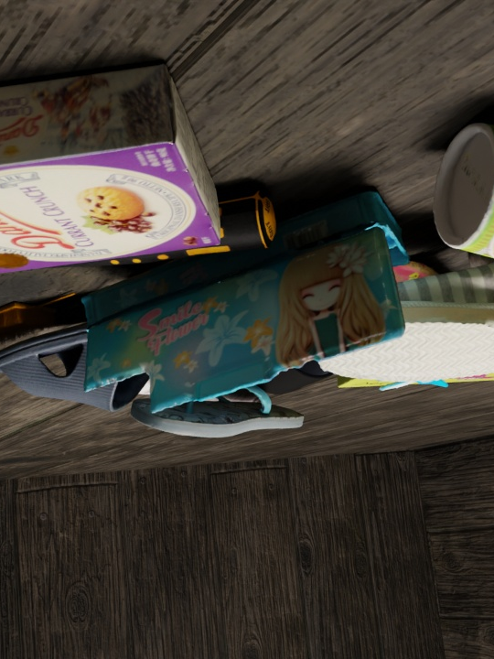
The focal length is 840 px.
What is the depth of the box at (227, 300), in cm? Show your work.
Opposite edges: (84, 380), (407, 260)
True size ≈ 23.7 cm
Apparent size = √((407 - 84)² + (380 - 260)²) = 345 px
Depth = focal length × true size / apparent size = 840 × 23.7 / 345 = 57.7 cm
